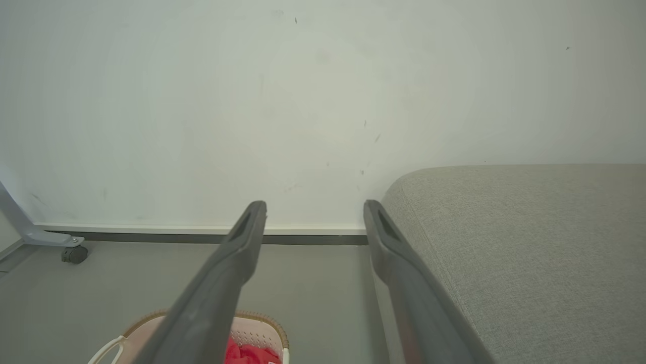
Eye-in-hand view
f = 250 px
Query: is the basket at (259, 323) closer than 770mm to the camera
Answer yes or no.
Result: yes
Query: Nearer to camera: the spot at (449, 174), or the seat at (529, 243)?
Result: the seat at (529, 243)
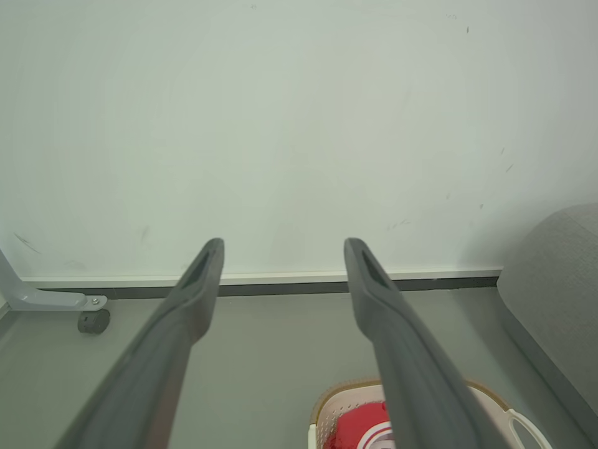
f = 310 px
Query: is the spot at (30, 70) closer than 200mm to the camera
Answer yes or no.
Result: no
Query: Nearer to camera: the basket at (341, 398), or the spot at (138, 266)?
Result: the basket at (341, 398)
